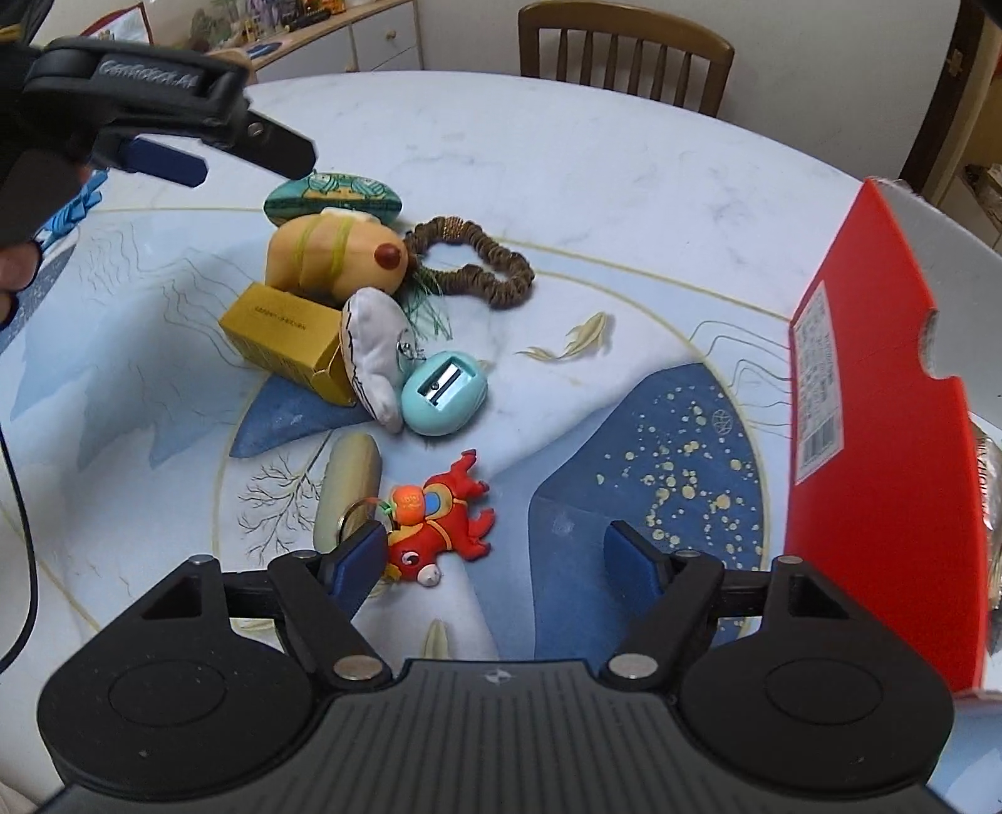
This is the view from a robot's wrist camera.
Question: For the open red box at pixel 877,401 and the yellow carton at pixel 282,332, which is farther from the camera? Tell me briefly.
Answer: The yellow carton sits farther back.

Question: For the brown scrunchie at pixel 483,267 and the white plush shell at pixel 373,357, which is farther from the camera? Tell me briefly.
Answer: The brown scrunchie sits farther back.

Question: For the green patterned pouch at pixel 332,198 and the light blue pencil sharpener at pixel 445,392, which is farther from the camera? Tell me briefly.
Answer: The green patterned pouch sits farther back.

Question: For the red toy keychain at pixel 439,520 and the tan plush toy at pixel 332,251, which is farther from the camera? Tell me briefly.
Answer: The tan plush toy sits farther back.

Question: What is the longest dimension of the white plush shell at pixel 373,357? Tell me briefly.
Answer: Around 53 mm long.

